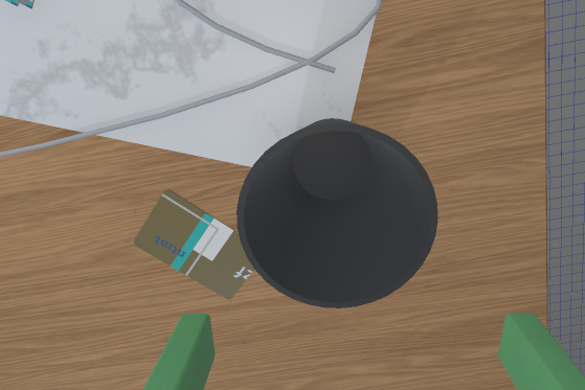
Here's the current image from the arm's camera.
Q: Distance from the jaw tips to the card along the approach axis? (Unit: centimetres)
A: 15.2
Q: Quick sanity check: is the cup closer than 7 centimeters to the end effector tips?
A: No
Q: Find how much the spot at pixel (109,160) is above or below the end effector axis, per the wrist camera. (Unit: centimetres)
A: up: 0.7
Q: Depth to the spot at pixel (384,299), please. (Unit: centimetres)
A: 28.6
